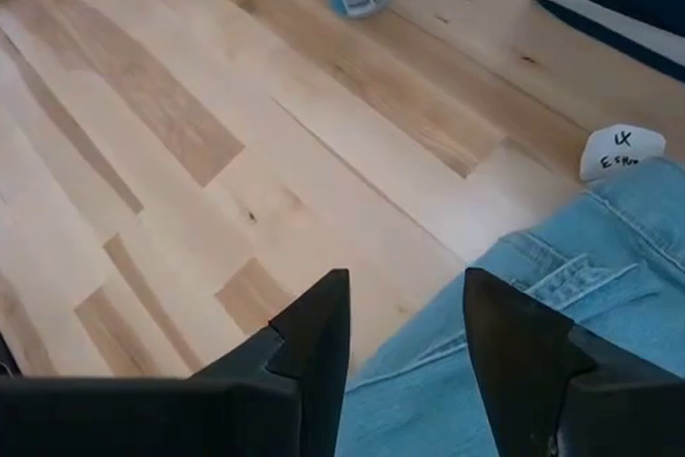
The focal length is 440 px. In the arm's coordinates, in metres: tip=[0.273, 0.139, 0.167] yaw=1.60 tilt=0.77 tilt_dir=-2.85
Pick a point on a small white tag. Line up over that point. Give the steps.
Small white tag: at (622, 149)
Where the gripper would land: (443, 340)
Offset right in the picture ≈ 0.113 m
Offset up in the picture ≈ 0.112 m
Picture right, in the arm's axes = (cos(yaw), sin(yaw)) = (cos(1.60), sin(1.60)) = (-0.029, 1.000)
Picture up, in the arm's axes = (-sin(yaw), cos(yaw)) = (-1.000, -0.029)
Move = offset right * picture right + offset up * picture up = 0.113 * (-0.029, 1.000) + 0.112 * (-1.000, -0.029) = (-0.115, 0.110) m
Target = tip + move = (0.273, 0.139) + (-0.115, 0.110) = (0.158, 0.249) m
Length of the move = sqrt((-0.115)^2 + 0.110^2) = 0.159 m
Lined up already (within 0.02 m)? 0.159 >= 0.02, so no
